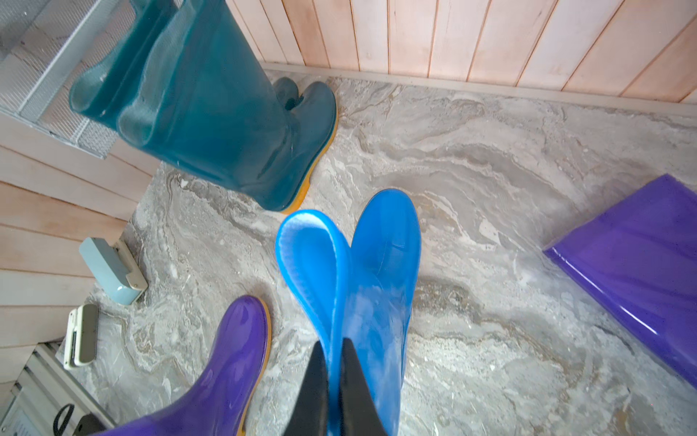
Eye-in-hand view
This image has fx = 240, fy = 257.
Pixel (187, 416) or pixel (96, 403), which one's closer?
pixel (187, 416)
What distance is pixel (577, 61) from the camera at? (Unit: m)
0.344
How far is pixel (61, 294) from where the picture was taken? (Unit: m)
0.518
